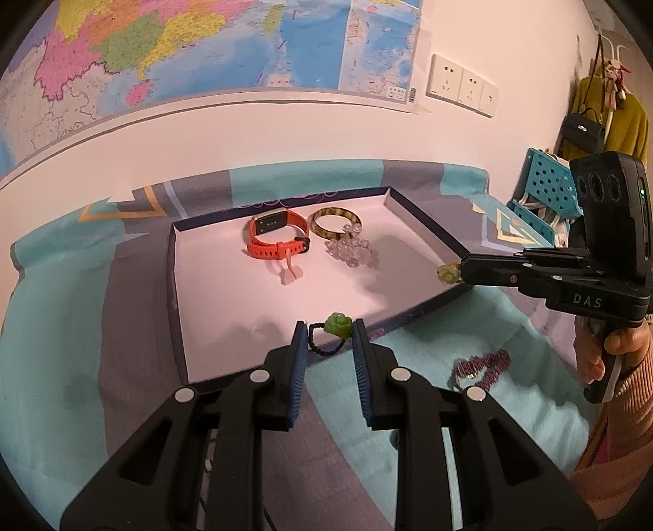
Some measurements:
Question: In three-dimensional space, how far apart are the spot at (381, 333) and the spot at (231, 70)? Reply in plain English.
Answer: roughly 13.4 in

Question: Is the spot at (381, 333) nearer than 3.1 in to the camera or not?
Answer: no

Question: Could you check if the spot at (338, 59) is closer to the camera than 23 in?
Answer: yes

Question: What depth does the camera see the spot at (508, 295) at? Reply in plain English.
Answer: 10.0 in.

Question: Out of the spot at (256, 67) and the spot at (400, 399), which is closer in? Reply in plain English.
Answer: The spot at (400, 399), by the look of it.

